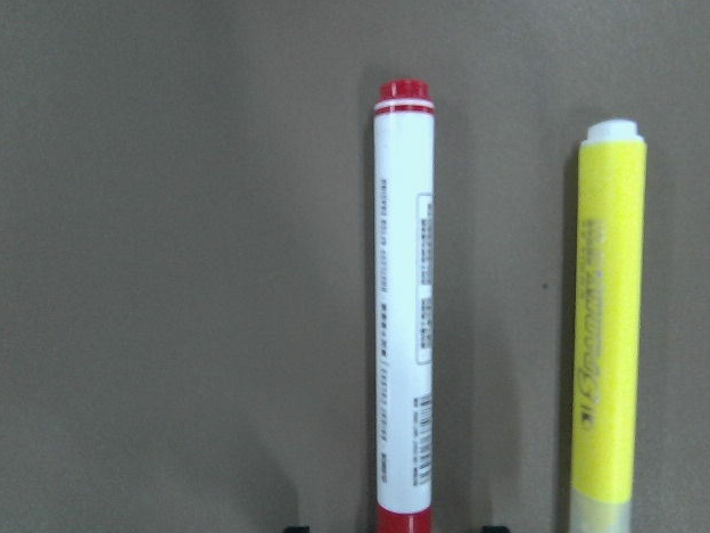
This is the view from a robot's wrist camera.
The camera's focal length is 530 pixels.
The spot at (x=387, y=334) sits fourteen centimetres from the camera.
The spot at (x=258, y=39) sits fifteen centimetres from the camera.
The spot at (x=170, y=346) sits sixteen centimetres from the camera.
The spot at (x=175, y=285) sits sixteen centimetres from the camera.
The spot at (x=161, y=63) sits fifteen centimetres from the camera.
The spot at (x=596, y=321) sits fourteen centimetres from the camera.
